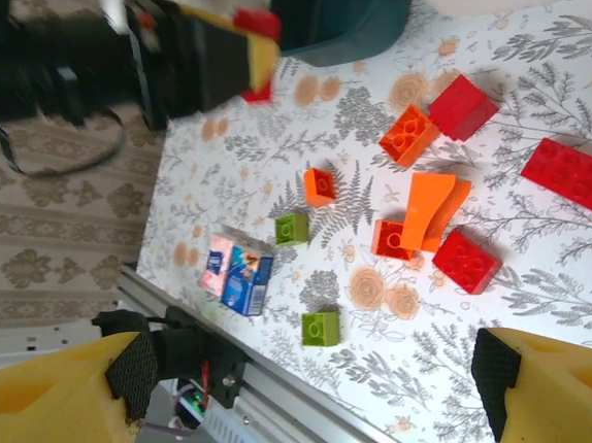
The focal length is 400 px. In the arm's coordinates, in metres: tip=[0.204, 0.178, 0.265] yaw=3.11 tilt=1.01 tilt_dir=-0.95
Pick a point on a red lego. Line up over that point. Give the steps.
Red lego: at (580, 177)
Spot straight below the gripper: (573, 322)
Offset right in the image ≈ 0.025 m
Offset up in the image ≈ 0.092 m
Image right, in the arm's axes = (cos(yaw), sin(yaw)) = (cos(3.11), sin(3.11)) = (-1.000, 0.032)
Image up, in the arm's axes = (-sin(yaw), cos(yaw)) = (-0.032, -1.000)
Move = offset right · image right + offset up · image up = 0.025 · (-1.000, 0.032) + 0.092 · (-0.032, -1.000) = (-0.028, -0.091) m
New position = tip + move = (0.204, 0.178) + (-0.028, -0.091) = (0.176, 0.087) m
Distance to move = √((-0.028)² + (-0.091)²) = 0.095 m
Lined up before moving (within 0.02 m)? 0.095 ≥ 0.02, so no
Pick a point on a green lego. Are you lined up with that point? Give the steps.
Green lego: at (321, 332)
Spot straight below the gripper: (573, 322)
Offset right in the image ≈ -0.212 m
Offset up in the image ≈ -0.007 m
Image right, in the arm's axes = (cos(yaw), sin(yaw)) = (cos(3.11), sin(3.11)) = (-1.000, 0.032)
Image up, in the arm's axes = (-sin(yaw), cos(yaw)) = (-0.032, -1.000)
Move = offset right · image right + offset up · image up = -0.212 · (-1.000, 0.032) + (-0.007) · (-0.032, -1.000) = (0.212, 0.000) m
New position = tip + move = (0.204, 0.178) + (0.212, 0.000) = (0.416, 0.178) m
Distance to move = √(0.212² + 0.000²) = 0.212 m
Lined up (within 0.02 m)? 0.212 ≥ 0.02, so no
